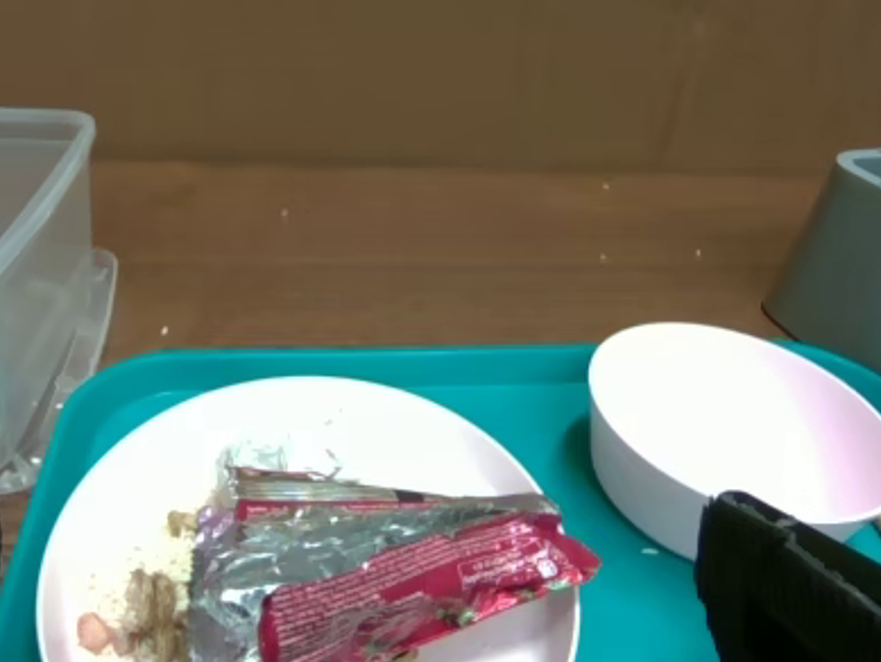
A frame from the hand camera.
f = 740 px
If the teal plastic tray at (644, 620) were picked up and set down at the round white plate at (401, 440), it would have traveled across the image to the left.
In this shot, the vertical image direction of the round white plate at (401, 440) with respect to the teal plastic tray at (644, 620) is up.
